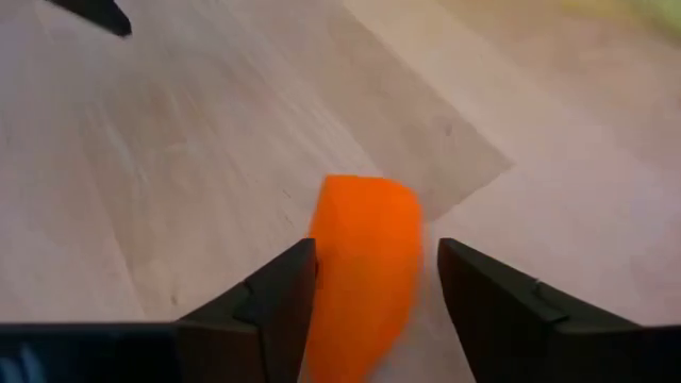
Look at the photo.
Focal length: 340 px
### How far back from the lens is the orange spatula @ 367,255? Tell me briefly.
It's 11.3 centimetres away.

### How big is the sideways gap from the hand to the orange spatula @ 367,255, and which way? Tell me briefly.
Best guess: 0.2 centimetres left.

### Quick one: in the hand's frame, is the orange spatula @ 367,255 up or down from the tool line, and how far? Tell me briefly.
0.4 centimetres down.

